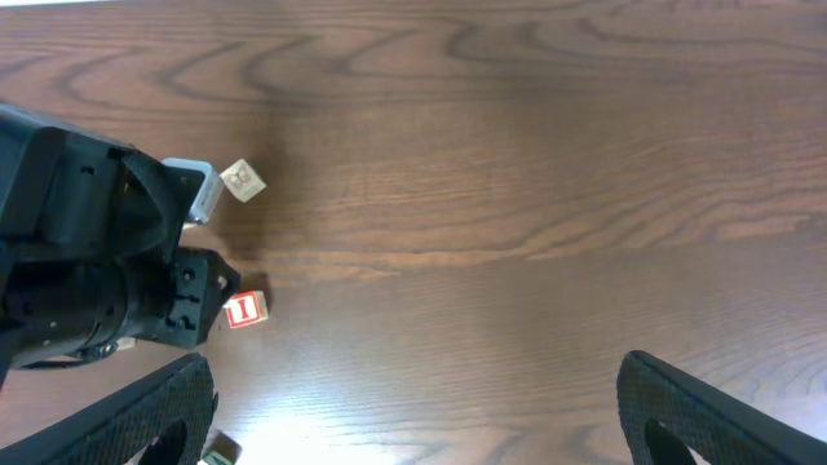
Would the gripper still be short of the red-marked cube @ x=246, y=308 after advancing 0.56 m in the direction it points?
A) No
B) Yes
A
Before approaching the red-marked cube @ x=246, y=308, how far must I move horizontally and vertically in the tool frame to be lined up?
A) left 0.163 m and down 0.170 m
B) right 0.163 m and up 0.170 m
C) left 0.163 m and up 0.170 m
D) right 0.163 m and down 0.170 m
A
